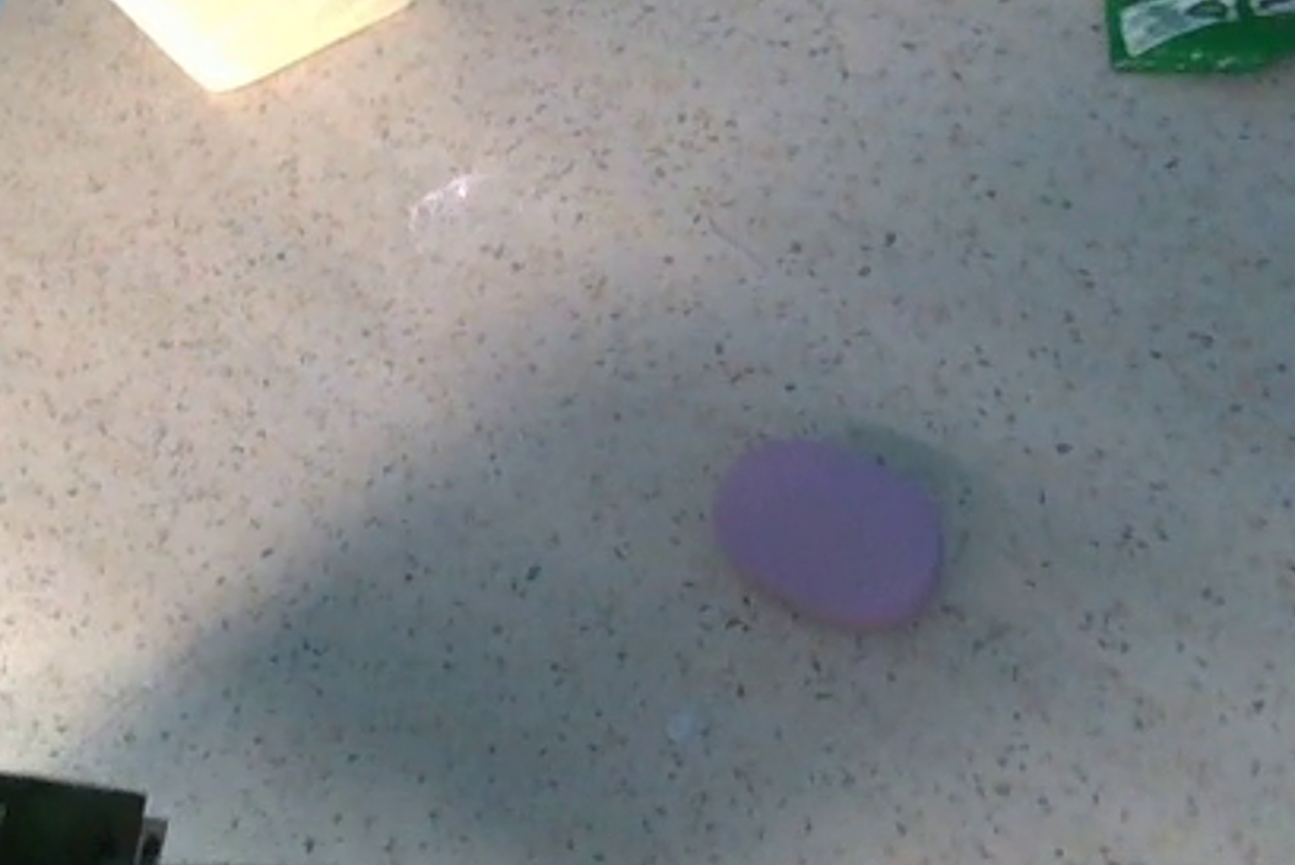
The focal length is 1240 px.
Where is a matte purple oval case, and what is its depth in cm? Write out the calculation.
Position in the image: (827, 530)
Edge pixels: (726, 481), (935, 586)
Span in pixels = √((935 − 726)² + (586 − 481)²) = 234 px
Physical span ≈ 5.9 cm
Distance = focal length × physical span ÷ span in pixels = 1240 × 5.9 ÷ 234 = 31.3 cm
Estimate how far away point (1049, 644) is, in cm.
30.8
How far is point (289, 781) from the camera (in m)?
0.381
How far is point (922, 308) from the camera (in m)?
0.348
